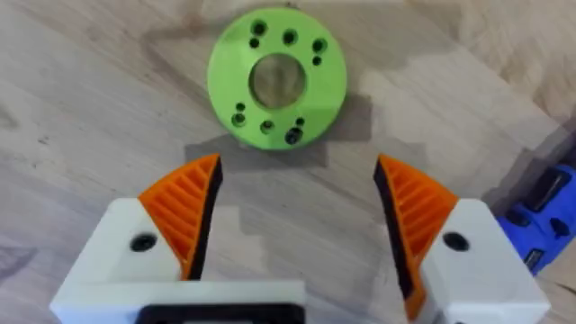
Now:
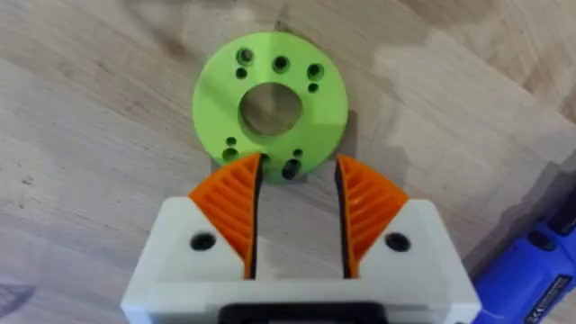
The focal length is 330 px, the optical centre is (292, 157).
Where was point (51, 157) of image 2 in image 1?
[69, 117]
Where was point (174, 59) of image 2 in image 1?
[192, 32]
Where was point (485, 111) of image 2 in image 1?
[468, 96]
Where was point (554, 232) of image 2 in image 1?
[529, 210]
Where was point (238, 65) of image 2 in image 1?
[252, 35]
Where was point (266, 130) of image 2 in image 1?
[273, 100]
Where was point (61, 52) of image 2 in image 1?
[90, 18]
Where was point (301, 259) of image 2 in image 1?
[296, 232]
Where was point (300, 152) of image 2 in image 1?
[302, 121]
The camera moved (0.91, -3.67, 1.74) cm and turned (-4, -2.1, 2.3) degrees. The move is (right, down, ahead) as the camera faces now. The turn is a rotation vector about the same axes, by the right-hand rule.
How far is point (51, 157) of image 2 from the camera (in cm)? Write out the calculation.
Match in image 1: (69, 117)
Lens distortion: small
With the camera's turn undone = (69, 117) rotated by (4, 2.1, -2.3) degrees = (82, 103)
Disparity in y = 103 - 157 = -54 px
Pixels from centre = 103 - 157 = -54 px
Depth = (focal length · move down - pixels from centre · move ahead) / disparity = (330 · (-3.67) - (-54) · 1.74) / (-54) = (-1211.1 - (-93.96)) / (-54) = -1117.14 / (-54) = 20.7 cm
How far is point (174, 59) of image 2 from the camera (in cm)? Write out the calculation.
Match in image 1: (192, 32)
Lens distortion: small
With the camera's turn undone = (192, 32) rotated by (4, 2.1, -2.3) degrees = (197, 10)
Disparity in y = 10 - 59 = -49 px
Pixels from centre = 10 - 157 = -147 px
Depth = (focal length · move down - pixels from centre · move ahead) / disparity = (330 · (-3.67) - (-147) · 1.74) / (-49) = (-1211.1 - (-255.78)) / (-49) = -955.32 / (-49) = 19.5 cm
